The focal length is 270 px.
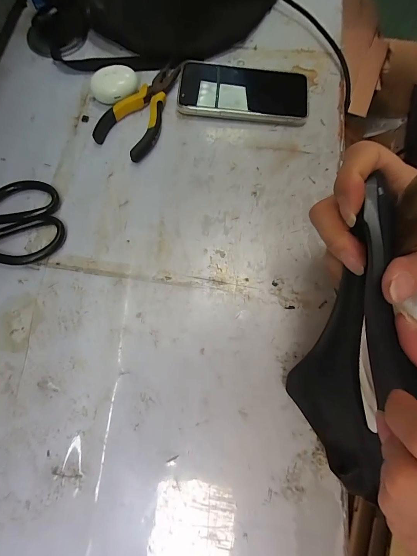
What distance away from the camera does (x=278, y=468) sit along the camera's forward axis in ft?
0.804

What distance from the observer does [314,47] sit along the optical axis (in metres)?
0.397

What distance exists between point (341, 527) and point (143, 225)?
331 millimetres

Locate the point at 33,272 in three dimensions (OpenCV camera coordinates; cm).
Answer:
(-18.8, -0.6, 28.0)

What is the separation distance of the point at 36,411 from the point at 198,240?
0.230 metres

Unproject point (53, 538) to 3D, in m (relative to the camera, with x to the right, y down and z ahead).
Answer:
(-0.128, 0.214, 0.213)

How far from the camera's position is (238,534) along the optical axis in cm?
22.6

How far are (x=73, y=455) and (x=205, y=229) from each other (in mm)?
254

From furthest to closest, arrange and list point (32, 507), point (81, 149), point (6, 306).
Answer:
point (81, 149), point (6, 306), point (32, 507)

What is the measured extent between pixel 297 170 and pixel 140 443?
33.7 cm

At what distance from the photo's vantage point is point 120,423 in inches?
9.57

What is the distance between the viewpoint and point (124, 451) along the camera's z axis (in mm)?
237

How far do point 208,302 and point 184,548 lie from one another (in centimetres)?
20.6

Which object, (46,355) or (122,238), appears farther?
(122,238)

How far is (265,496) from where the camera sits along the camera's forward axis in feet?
0.778

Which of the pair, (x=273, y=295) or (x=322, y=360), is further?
(x=273, y=295)

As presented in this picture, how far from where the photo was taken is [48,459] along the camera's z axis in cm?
23.1

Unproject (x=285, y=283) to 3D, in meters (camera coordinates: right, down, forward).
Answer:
(0.080, 0.006, 0.295)

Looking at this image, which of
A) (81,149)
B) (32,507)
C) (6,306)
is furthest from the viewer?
(81,149)

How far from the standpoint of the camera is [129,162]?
32.5cm

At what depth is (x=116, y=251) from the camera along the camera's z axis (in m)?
0.293

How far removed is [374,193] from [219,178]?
18.2 centimetres

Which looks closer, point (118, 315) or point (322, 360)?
point (322, 360)
